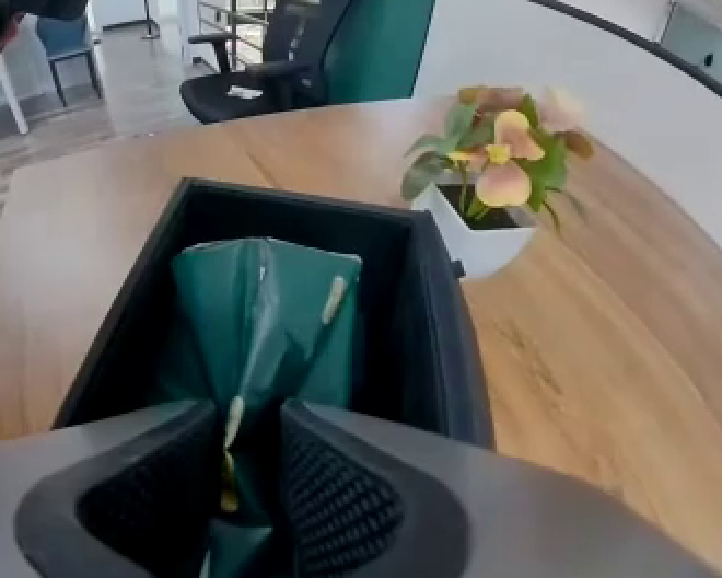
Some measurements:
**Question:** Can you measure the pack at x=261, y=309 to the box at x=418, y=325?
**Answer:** The real-world distance between the pack at x=261, y=309 and the box at x=418, y=325 is approximately 0.063 m.

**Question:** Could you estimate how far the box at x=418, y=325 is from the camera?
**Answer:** Along the camera's viewing axis, the box at x=418, y=325 is 0.139 m out.

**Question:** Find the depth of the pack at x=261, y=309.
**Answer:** Looking through the camera, the pack at x=261, y=309 is about 0.120 m away.

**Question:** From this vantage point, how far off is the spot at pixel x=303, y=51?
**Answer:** From the viewpoint of this photo, the spot at pixel x=303, y=51 is 1.147 m away.

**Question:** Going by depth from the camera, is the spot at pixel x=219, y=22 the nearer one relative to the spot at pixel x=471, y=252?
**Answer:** Nope.

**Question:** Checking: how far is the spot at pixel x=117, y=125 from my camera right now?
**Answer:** The distance from the camera to the spot at pixel x=117, y=125 is 1.611 m.

